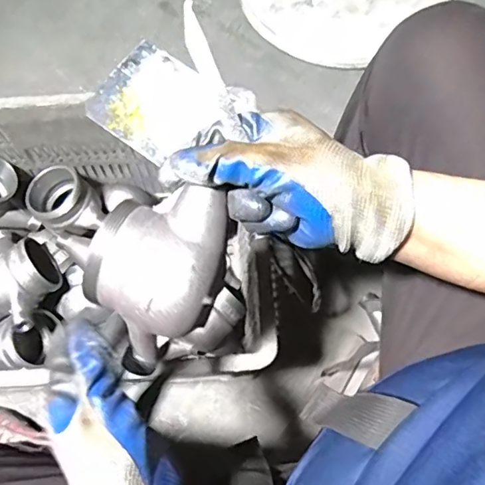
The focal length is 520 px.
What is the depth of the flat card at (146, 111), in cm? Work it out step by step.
Endpoints: (109, 74), (194, 142)
Physical size ≈ 12.4 cm
Size in pixels = sqrt((194 - 109)^2 + (142 - 74)^2) = 109 px
Distance from the camera = focal length * physical size / size in pixels = 520 * 12.4 / 109 = 59.2 cm
